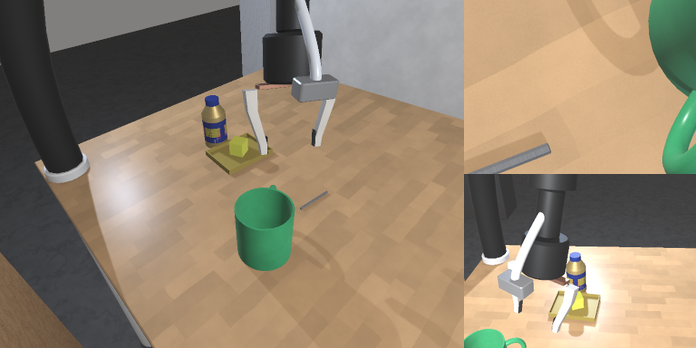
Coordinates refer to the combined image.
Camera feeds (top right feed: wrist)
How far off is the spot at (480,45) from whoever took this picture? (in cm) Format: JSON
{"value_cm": 22.1}
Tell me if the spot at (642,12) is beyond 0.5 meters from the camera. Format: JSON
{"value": false}
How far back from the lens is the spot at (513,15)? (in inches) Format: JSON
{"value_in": 8.8}
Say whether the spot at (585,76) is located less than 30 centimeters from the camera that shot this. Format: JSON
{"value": true}
